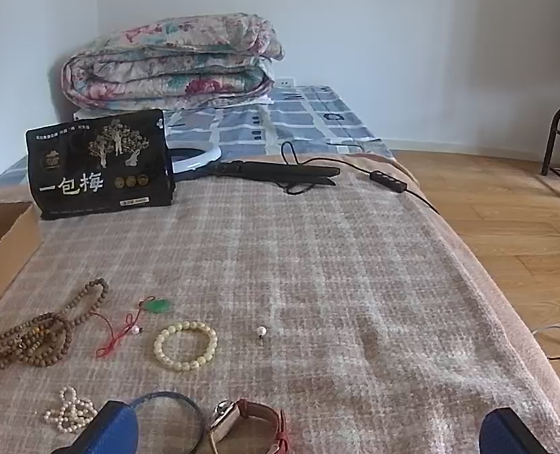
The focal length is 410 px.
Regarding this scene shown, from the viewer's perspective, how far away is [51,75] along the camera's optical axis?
1.216m

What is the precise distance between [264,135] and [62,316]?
0.759 meters

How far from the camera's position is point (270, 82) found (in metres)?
1.341

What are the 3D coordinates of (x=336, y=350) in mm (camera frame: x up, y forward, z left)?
(-108, 350, -50)

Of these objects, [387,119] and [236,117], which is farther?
[387,119]

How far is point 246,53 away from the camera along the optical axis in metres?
1.261

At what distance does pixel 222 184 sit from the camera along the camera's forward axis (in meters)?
0.687

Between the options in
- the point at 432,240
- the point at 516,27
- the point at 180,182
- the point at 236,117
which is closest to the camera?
the point at 432,240

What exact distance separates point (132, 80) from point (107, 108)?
128 millimetres

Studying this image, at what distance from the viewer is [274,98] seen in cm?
149.9

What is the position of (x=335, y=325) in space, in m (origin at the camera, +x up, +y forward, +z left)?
(-0.093, 0.380, -0.052)

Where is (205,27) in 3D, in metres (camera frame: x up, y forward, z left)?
(0.649, 1.214, 0.243)

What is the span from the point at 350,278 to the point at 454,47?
173.1 centimetres

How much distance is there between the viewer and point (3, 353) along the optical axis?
1.104 ft

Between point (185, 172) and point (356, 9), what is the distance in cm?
136.1

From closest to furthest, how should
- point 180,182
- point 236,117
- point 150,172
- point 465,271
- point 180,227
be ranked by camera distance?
point 465,271, point 180,227, point 150,172, point 180,182, point 236,117

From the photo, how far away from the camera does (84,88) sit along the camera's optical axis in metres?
1.238

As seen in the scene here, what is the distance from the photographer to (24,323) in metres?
0.376

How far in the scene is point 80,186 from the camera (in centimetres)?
59.8

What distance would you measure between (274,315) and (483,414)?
215 millimetres

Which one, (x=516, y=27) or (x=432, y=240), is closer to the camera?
(x=432, y=240)

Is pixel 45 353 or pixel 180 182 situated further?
pixel 180 182
